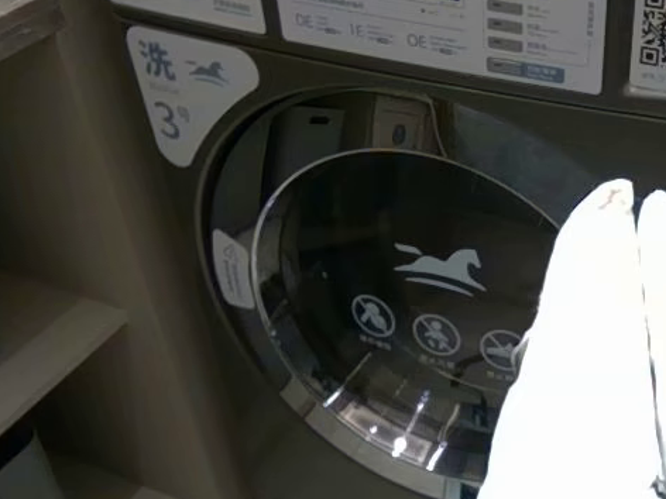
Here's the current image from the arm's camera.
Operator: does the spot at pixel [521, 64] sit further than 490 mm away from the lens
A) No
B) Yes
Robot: B
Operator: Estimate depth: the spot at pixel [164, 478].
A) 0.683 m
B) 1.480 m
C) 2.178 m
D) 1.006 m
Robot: B
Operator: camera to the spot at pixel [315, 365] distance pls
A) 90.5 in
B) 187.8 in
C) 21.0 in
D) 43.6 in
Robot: D
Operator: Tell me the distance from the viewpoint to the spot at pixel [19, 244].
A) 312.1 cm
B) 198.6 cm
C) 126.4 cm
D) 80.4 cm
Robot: C
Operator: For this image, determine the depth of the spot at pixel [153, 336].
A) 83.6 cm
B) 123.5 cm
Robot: B
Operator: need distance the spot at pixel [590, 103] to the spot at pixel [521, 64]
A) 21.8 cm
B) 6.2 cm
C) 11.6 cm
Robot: B
